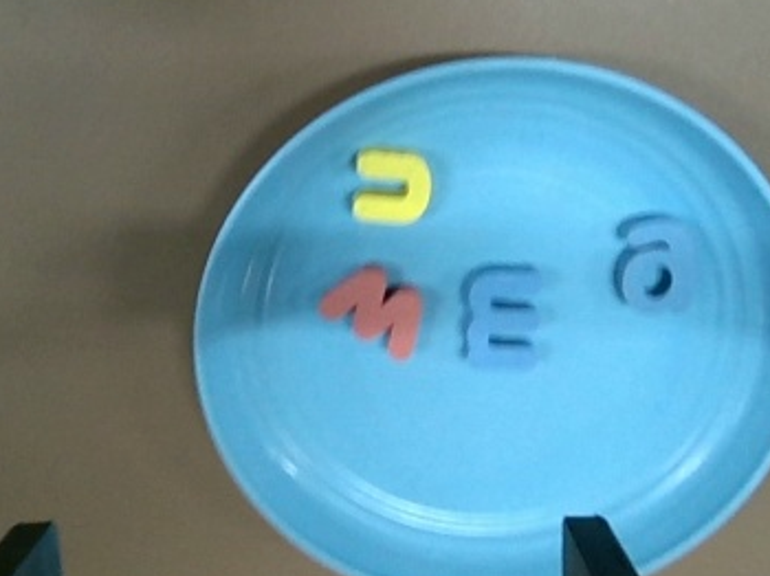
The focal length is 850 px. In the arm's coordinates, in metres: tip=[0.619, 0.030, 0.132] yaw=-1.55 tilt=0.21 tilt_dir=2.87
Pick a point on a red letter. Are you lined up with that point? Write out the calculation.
Red letter: pixel (381, 315)
Going straight down, the gripper lands at: (355, 281)
Error right in the image ≈ 0.009 m
Error up in the image ≈ -0.012 m
Image right, in the arm's axes = (cos(yaw), sin(yaw)) = (cos(-1.55), sin(-1.55)) = (0.021, -1.000)
Image up, in the arm's axes = (-sin(yaw), cos(yaw)) = (1.000, 0.021)
Move = error right · image right + error up · image up = 0.009 · (0.021, -1.000) + (-0.012) · (1.000, 0.021) = (-0.012, -0.009) m
Goal = tip + move = (0.619, 0.030) + (-0.012, -0.009) = (0.607, 0.021) m
Distance to move = √((-0.012)² + (-0.009)²) = 0.015 m
Lined up (within 0.02 m)? 0.015 < 0.02, so yes
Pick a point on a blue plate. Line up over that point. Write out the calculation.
Blue plate: pixel (581, 262)
Going straight down, the gripper lands at: (355, 281)
Error right in the image ≈ 0.075 m
Error up in the image ≈ 0.004 m
Image right, in the arm's axes = (cos(yaw), sin(yaw)) = (cos(-1.55), sin(-1.55)) = (0.021, -1.000)
Image up, in the arm's axes = (-sin(yaw), cos(yaw)) = (1.000, 0.021)
Move = error right · image right + error up · image up = 0.075 · (0.021, -1.000) + 0.004 · (1.000, 0.021) = (0.006, -0.075) m
Goal = tip + move = (0.619, 0.030) + (0.006, -0.075) = (0.625, -0.045) m
Distance to move = √(0.006² + (-0.075)²) = 0.075 m
Lined up before moving (within 0.02 m)? 0.075 ≥ 0.02, so no
